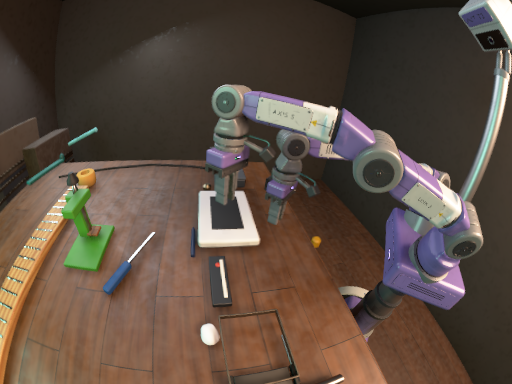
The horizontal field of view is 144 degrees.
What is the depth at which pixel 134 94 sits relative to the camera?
6.326 feet

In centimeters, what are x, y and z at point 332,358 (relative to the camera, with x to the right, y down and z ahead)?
(19.8, 43.1, 37.9)

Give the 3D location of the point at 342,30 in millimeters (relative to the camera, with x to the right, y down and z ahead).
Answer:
(1163, -2171, 1965)

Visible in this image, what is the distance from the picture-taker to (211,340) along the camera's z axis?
1.279 feet

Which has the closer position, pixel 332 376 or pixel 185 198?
pixel 332 376

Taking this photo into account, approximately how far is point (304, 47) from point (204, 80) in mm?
1304

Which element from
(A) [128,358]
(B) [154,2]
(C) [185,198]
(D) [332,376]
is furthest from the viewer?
(B) [154,2]

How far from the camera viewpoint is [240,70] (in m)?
2.089

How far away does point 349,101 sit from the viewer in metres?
2.372

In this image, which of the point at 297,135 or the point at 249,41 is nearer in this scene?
the point at 297,135

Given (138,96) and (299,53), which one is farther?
(299,53)

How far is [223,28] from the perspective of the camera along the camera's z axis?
1.770m

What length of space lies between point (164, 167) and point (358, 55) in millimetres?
2676

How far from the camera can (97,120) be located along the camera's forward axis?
6.343 feet

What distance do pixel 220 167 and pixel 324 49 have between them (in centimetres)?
265.5

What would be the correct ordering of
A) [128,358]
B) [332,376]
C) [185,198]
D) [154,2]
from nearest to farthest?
[128,358]
[332,376]
[185,198]
[154,2]

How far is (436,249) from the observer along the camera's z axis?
364 mm

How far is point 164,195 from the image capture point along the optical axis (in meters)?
0.912

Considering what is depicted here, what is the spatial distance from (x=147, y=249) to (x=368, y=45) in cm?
296.3

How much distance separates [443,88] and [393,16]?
1118mm

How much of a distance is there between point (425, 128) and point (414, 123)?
0.463 feet

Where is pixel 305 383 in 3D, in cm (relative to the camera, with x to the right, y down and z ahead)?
(11.7, 45.2, 32.1)

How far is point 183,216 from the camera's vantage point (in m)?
0.805
